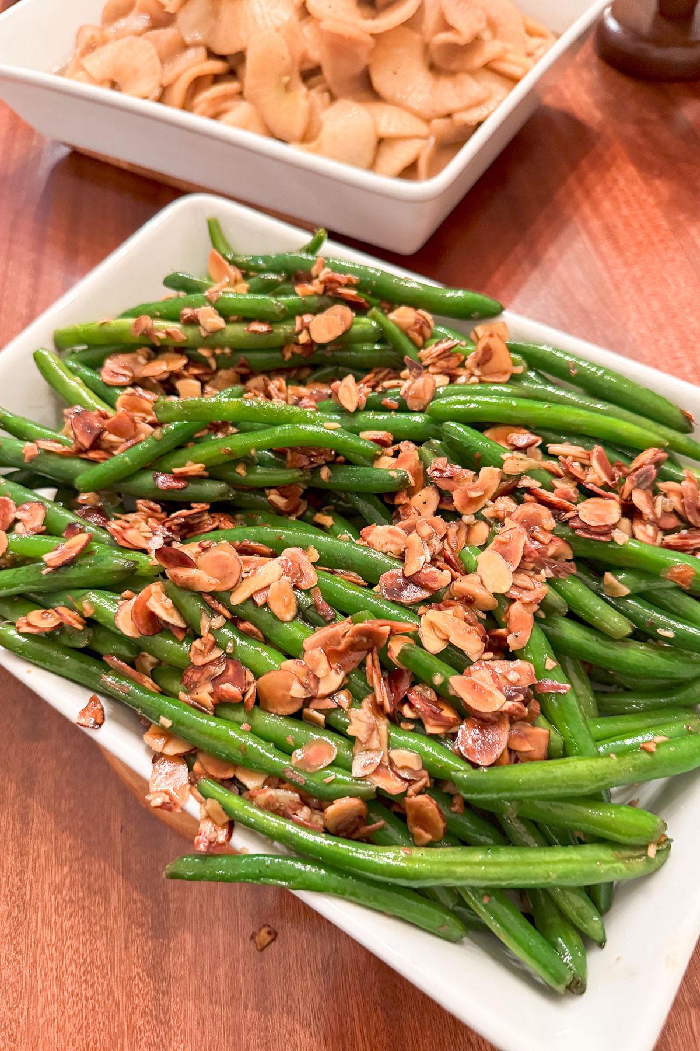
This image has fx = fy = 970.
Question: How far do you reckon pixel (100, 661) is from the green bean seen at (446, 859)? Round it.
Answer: 11 cm

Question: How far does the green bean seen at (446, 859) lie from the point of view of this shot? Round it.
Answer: 23 cm

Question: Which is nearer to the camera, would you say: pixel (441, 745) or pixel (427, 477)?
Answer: pixel (441, 745)

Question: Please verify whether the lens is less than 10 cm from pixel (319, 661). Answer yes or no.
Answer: no

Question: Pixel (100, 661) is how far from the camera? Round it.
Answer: 28 cm

